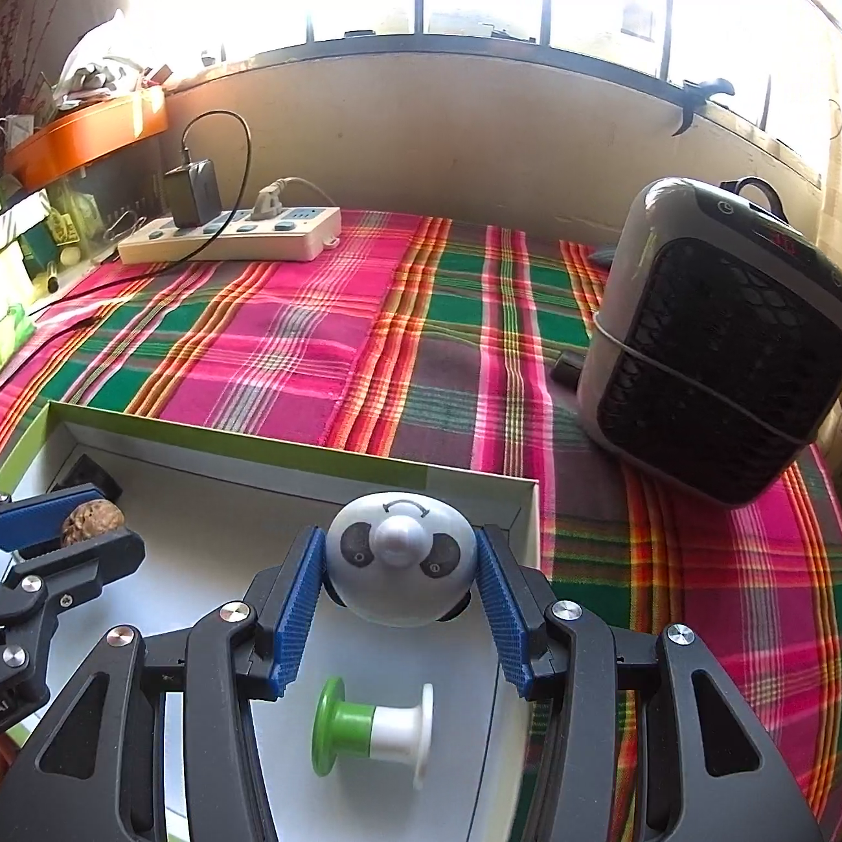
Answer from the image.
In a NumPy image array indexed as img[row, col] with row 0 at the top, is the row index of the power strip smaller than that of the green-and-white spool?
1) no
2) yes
2) yes
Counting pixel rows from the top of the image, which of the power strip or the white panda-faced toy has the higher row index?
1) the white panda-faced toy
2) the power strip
1) the white panda-faced toy
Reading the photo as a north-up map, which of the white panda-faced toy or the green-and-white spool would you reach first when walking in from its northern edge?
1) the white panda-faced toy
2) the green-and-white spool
1) the white panda-faced toy
